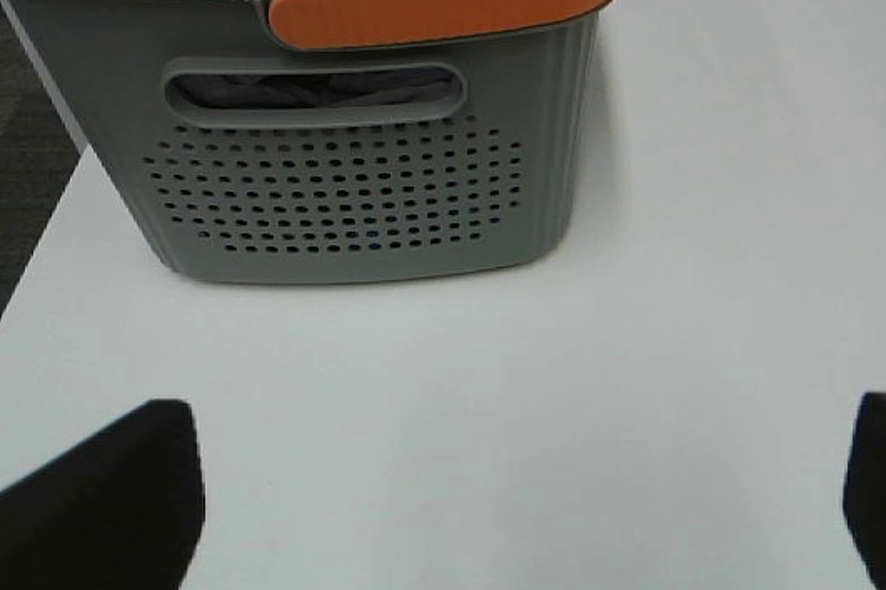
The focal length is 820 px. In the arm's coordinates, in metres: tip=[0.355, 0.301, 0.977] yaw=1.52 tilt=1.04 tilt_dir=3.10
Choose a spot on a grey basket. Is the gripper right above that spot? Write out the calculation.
Grey basket: pixel (332, 195)
Spot straight below the gripper: below the picture
Error right in the picture ~ -0.087 m
Error up in the picture ~ 0.206 m
Picture right, in the arm's axes = (cos(yaw), sin(yaw)) = (cos(1.52), sin(1.52)) = (0.051, 0.999)
Picture up, in the arm's axes = (-sin(yaw), cos(yaw)) = (-0.999, 0.051)
Move = error right * picture right + error up * picture up = -0.087 * (0.051, 0.999) + 0.206 * (-0.999, 0.051) = (-0.210, -0.076) m
Goal = tip + move = (0.355, 0.301) + (-0.210, -0.076) = (0.145, 0.225) m
Distance to move = sqrt((-0.210)**2 + (-0.076)**2) = 0.223 m
Lined up (within 0.02 m)? 0.223 >= 0.02, so no
